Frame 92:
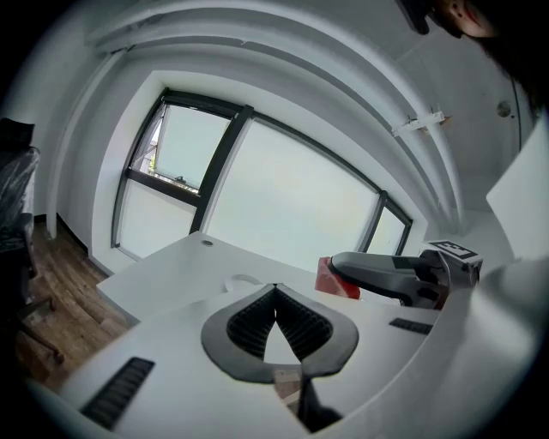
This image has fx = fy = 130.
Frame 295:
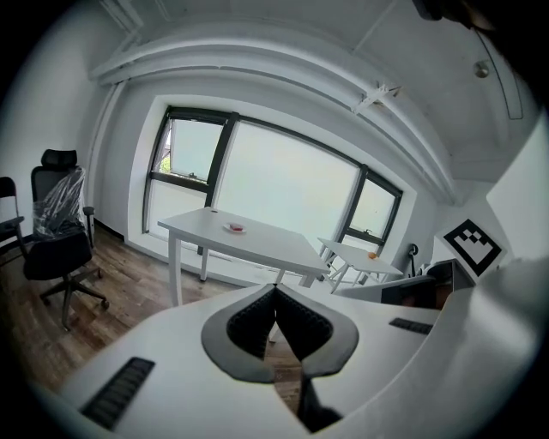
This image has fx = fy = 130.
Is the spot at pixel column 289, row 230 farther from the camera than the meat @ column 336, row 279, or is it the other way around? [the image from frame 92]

The spot at pixel column 289, row 230.

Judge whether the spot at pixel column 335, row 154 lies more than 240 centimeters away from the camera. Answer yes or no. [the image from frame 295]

No.

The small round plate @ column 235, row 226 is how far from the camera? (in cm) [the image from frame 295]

78.4 centimeters.

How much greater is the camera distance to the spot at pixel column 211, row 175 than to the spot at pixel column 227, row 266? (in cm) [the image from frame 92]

41.1 centimeters.

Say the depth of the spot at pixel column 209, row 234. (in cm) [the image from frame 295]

59.2 centimeters.

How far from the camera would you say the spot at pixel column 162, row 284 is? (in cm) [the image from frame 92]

24.8 centimeters.

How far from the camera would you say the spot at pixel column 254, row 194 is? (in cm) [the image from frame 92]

103.6 centimeters.

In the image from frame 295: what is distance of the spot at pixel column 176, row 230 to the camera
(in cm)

52.6 centimeters.

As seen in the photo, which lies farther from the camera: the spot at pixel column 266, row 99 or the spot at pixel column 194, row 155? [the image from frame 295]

The spot at pixel column 194, row 155.

